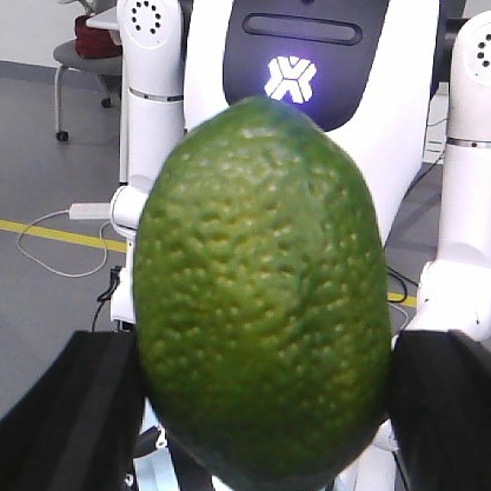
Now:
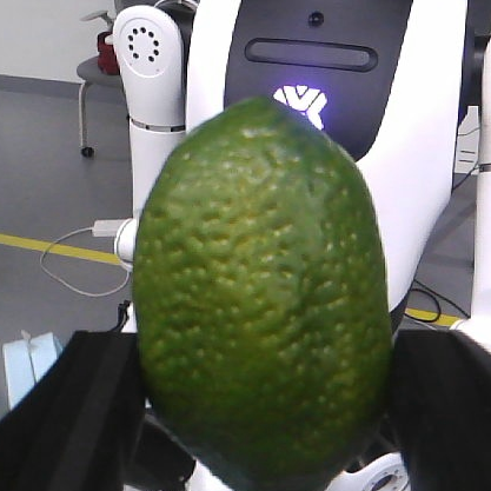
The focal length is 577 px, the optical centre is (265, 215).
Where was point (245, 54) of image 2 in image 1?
[243, 27]
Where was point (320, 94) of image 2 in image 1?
[311, 65]
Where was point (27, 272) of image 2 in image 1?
[4, 252]
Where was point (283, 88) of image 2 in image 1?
[277, 59]
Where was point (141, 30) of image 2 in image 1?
[145, 3]
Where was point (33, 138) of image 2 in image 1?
[7, 121]
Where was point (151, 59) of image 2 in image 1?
[152, 31]
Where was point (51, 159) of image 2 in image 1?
[26, 143]
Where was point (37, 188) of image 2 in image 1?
[12, 171]
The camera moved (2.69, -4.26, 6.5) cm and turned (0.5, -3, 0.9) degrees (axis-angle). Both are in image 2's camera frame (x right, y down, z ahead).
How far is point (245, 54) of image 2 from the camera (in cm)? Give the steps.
In image 1: (243, 27)
Lens distortion: small
Without the rotation = (243, 27) rotated by (-0.5, 3, -0.9) degrees = (270, 33)
Shift in x = 270 - 245 = 25 px
Pixels from centre = 270 - 265 = 5 px
Depth = (focal length × move right - pixels from centre × move ahead) / shift = (577 × 2.69 - 5 × 6.5) / 25 = (1552.13 - 32.5) / 25 = 1519.63 / 25 = 60.8 cm
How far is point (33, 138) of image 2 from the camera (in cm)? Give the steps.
In image 1: (7, 121)
Lens distortion: small
Without the rotation = (7, 121) rotated by (-0.5, 3, -0.9) degrees = (41, 132)
Shift in x = 41 - 33 = 8 px, too small to triangulate
Depth by eye ≈ 333.7 cm
